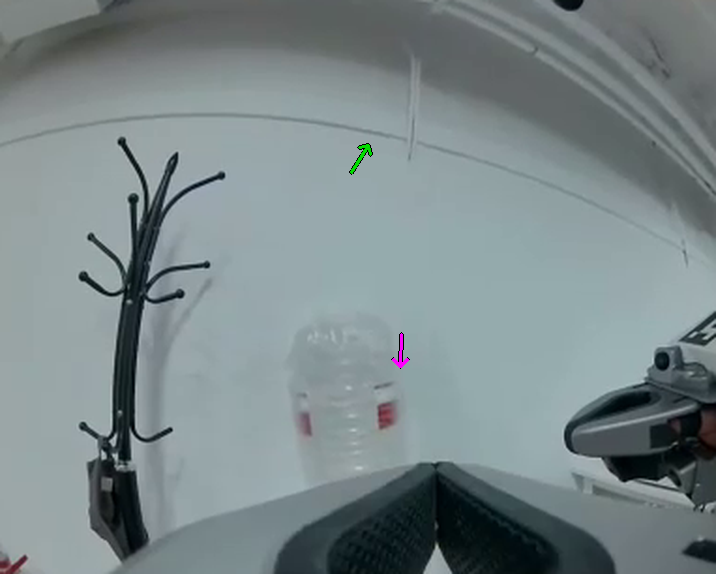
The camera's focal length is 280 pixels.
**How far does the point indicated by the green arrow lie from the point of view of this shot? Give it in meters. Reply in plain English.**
1.124 m from the camera.

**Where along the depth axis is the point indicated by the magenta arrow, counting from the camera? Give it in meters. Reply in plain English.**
Its depth is about 0.891 m.

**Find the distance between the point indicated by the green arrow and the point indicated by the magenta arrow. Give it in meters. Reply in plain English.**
Roughly 0.874 m in a straight line.

